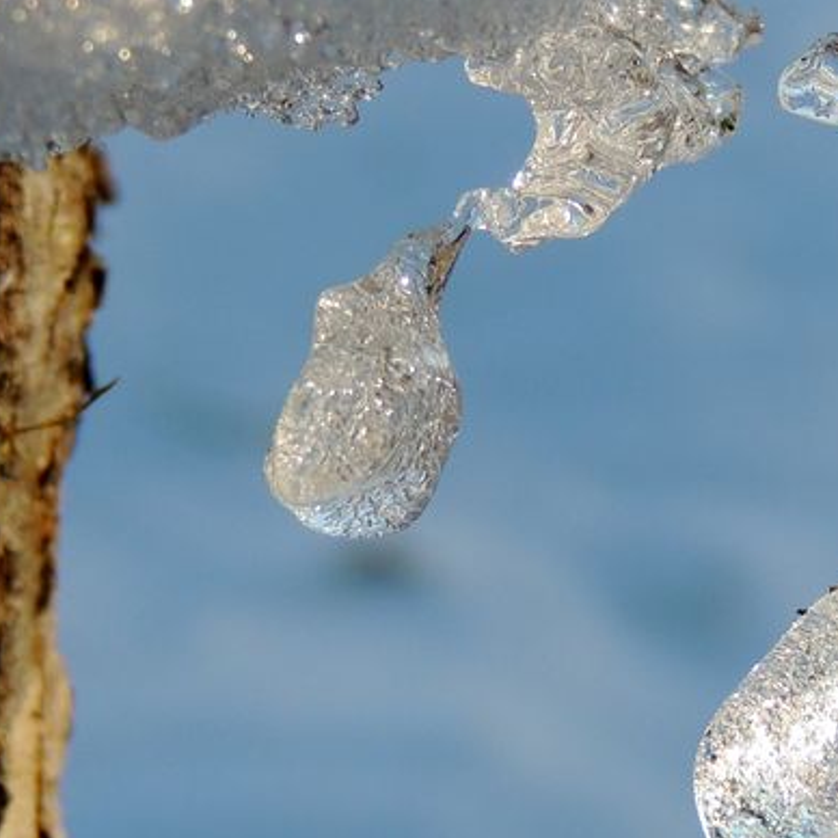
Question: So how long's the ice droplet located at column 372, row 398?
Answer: Probably 2.0 centimetres.

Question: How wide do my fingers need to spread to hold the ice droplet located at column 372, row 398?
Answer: Somewhere near 1.1 centimetres.

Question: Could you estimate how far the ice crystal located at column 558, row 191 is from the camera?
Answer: Estimated at 20.9 centimetres.

